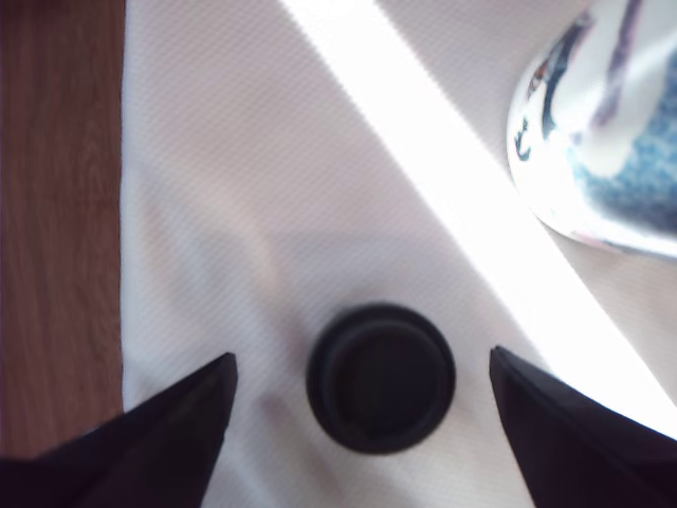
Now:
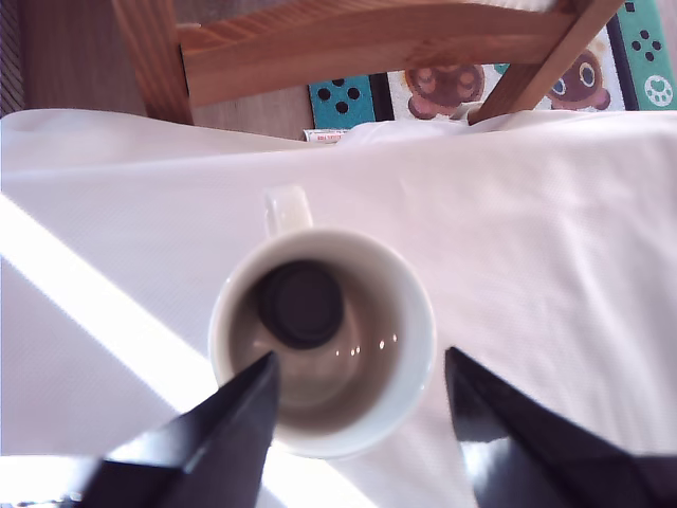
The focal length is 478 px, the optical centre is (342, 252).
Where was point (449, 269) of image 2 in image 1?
out of view
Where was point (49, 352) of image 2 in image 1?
[260, 72]
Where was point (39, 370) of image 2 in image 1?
[244, 97]
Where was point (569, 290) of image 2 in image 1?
out of view
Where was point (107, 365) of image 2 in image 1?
[339, 112]
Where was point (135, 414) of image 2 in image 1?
[369, 193]
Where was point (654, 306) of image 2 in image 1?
out of view
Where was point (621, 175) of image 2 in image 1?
out of view
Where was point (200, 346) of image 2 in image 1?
[474, 114]
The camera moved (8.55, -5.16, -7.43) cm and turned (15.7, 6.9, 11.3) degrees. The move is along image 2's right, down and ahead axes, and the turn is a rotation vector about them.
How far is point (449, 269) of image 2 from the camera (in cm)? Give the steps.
Same point in image 1: out of view, so can't triangulate
Depth by eye ≈ 26.1 cm
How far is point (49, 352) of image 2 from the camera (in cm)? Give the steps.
Same point in image 1: (260, 72)
Lens distortion: small
With the camera's turn undone = (260, 72) rotated by (-15.7, -6.9, -11.3) degrees = (185, 231)
Disparity in x = 185 − 49 = 136 px
Pixels from centre = 185 − 342 = -157 px
Depth = (focal length × move right − pixels from centre × move ahead) / disparity = (478 × 8.55 − (-157) × (-7.43)) / 136 = (4086.9 − 1166.51) / 136 = 2920.39 / 136 = 21.5 cm
